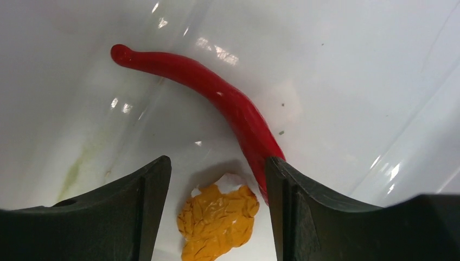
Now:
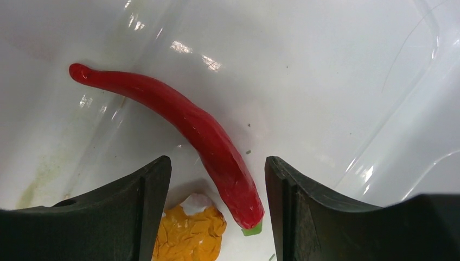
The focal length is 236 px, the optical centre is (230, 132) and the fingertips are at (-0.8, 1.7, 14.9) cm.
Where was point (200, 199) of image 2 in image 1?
[234, 178]
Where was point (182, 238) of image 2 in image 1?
[217, 216]
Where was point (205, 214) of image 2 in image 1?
[240, 193]
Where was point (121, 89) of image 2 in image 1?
[160, 71]
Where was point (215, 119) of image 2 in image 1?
[251, 98]
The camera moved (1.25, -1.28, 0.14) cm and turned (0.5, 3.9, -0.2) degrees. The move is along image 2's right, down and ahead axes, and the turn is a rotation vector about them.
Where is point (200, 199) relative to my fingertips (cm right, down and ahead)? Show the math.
Match in image 1: (234, 178)
Lens distortion: small
With the camera's turn undone = (234, 178) rotated by (-0.5, -3.9, 0.2) degrees = (218, 180)
Shift in y = 180 - 199 = -19 px
Pixels from centre = 180 - 132 = 48 px
Depth = (focal length × move down - pixels from centre × move ahead) / shift = (236 × (-1.28) - 48 × 0.14) / (-19) = (-302.08 - 6.72) / (-19) = -308.8 / (-19) = 16.3 cm
Right of the camera = (x - centre x) × depth / focal length = (200 - 230) × 16.3 / 236 = -2.1 cm
Down from the camera = (y - centre y) × depth / focal length = (199 - 132) × 16.3 / 236 = 4.6 cm
Offset = (right, down, depth) - fingertips = (-2.1, 4.6, 16.3) - (-0.8, 1.7, 14.9) = (-1.3, 2.9, 1.4) cm
Between the fingers? no
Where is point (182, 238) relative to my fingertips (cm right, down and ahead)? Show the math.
Match in image 1: (217, 216)
Lens distortion: small
With the camera's turn undone = (217, 216) rotated by (-0.5, -3.9, 0.2) degrees = (200, 219)
Shift in y = 219 - 238 = -19 px
Pixels from centre = 219 - 132 = 87 px
Depth = (focal length × move down - pixels from centre × move ahead) / shift = (236 × (-1.28) - 87 × 0.14) / (-19) = (-302.08 - 12.18) / (-19) = -314.26 / (-19) = 16.5 cm
Right of the camera = (x - centre x) × depth / focal length = (182 - 230) × 16.5 / 236 = -3.4 cm
Down from the camera = (y - centre y) × depth / focal length = (238 - 132) × 16.5 / 236 = 7.4 cm
Offset = (right, down, depth) - fingertips = (-3.4, 7.4, 16.5) - (-0.8, 1.7, 14.9) = (-2.6, 5.7, 1.6) cm
Between the fingers? no
